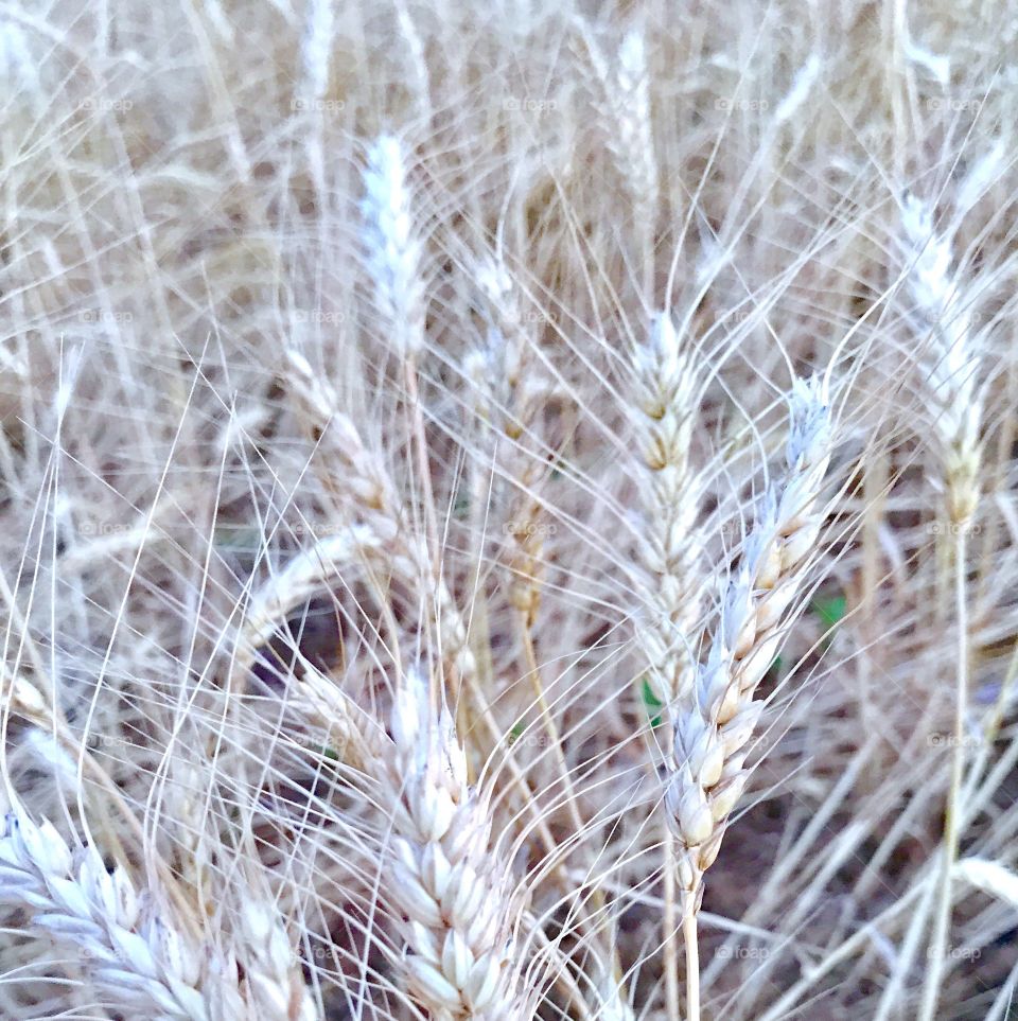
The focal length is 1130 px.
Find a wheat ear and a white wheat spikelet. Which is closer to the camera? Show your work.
Wheat ear: at (668, 510), depth ≈ 21.8 cm
White wheat spikelet: at (747, 647), depth ≈ 18.5 cm
Depths: 18.5 < 21.8
Closer to the camera: white wheat spikelet
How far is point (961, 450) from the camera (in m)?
0.232
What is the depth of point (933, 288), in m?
0.238
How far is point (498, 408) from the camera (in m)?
0.248
